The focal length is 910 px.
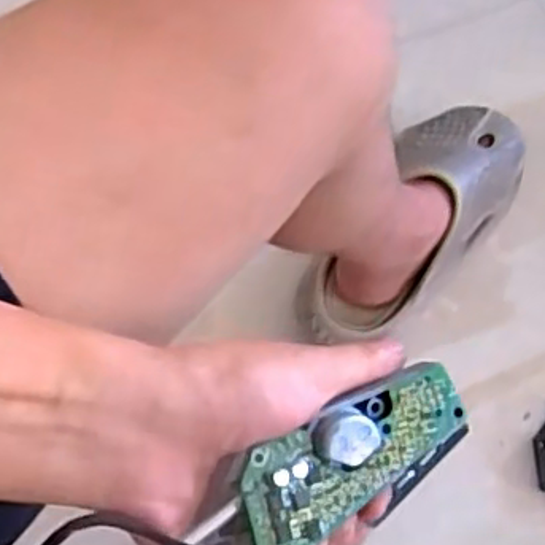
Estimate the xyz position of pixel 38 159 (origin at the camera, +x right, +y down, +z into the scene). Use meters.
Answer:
(-0.080, -0.039, 0.321)

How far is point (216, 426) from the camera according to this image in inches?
12.52

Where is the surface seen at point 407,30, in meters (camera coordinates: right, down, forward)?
(0.144, -0.258, 0.970)

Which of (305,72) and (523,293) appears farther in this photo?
(523,293)

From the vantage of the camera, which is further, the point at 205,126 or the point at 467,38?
the point at 467,38

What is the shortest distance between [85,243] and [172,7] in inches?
3.68

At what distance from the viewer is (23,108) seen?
1.084 feet

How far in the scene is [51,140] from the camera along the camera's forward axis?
0.32 meters

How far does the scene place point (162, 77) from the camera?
33.1cm

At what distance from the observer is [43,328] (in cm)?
31.4

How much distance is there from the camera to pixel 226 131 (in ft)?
1.09

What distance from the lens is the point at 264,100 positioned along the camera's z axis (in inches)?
13.22

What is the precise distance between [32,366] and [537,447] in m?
0.62

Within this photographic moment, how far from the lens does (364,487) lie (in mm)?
342

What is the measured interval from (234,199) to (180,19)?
0.225ft

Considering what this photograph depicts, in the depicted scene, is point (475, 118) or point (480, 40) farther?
point (480, 40)

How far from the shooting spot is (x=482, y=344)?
33.30 inches

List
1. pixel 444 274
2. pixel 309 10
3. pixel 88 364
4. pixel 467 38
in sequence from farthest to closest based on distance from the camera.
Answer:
pixel 467 38
pixel 444 274
pixel 309 10
pixel 88 364

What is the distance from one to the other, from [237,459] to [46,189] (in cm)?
11.6

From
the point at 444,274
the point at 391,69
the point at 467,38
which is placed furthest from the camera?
the point at 467,38

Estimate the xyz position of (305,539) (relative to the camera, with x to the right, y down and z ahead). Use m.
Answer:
(0.012, 0.096, 0.327)

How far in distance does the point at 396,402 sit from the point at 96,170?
5.64 inches

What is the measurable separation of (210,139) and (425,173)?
0.49 metres
